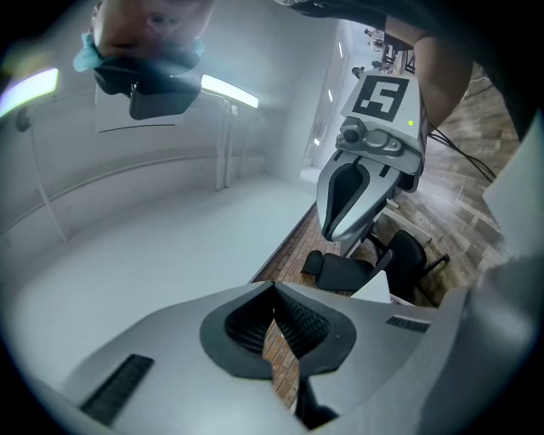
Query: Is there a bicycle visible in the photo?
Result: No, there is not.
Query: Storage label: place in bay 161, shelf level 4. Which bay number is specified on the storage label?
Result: The storage label specifies bay 161.
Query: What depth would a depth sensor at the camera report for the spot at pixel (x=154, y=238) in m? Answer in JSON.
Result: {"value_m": 0.89}
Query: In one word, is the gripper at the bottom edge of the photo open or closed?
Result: Open
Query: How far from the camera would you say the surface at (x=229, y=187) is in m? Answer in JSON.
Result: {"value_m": 2.10}
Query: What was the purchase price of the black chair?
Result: The photo does not allow me to tell the price of the chair.
